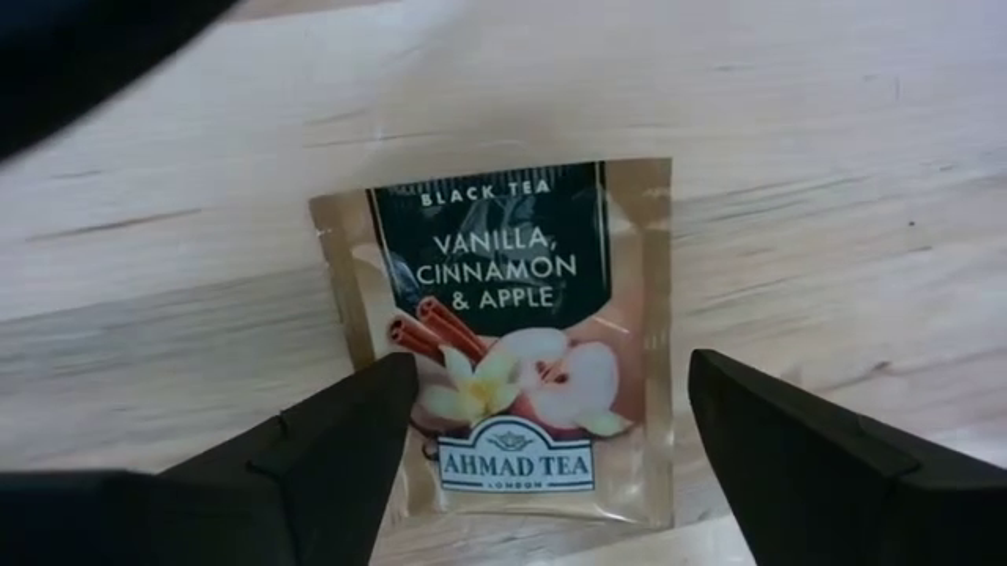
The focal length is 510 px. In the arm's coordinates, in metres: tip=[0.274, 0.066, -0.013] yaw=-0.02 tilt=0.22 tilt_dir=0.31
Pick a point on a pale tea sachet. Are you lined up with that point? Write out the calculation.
Pale tea sachet: pixel (504, 354)
Spot straight below the gripper: (553, 376)
Gap right in the image ≈ -0.012 m
Gap up in the image ≈ 0.009 m
Image right, in the arm's axes = (cos(yaw), sin(yaw)) = (cos(-0.02), sin(-0.02)) = (1.000, -0.020)
Image up, in the arm's axes = (-sin(yaw), cos(yaw)) = (0.020, 1.000)
Move = gap right * image right + gap up * image up = -0.012 * (1.000, -0.020) + 0.009 * (0.020, 1.000) = (-0.012, 0.009) m
Target = tip + move = (0.274, 0.066) + (-0.012, 0.009) = (0.262, 0.075) m
Length of the move = sqrt((-0.012)^2 + 0.009^2) = 0.015 m
Lined up (within 0.02 m)? 0.015 < 0.02, so yes
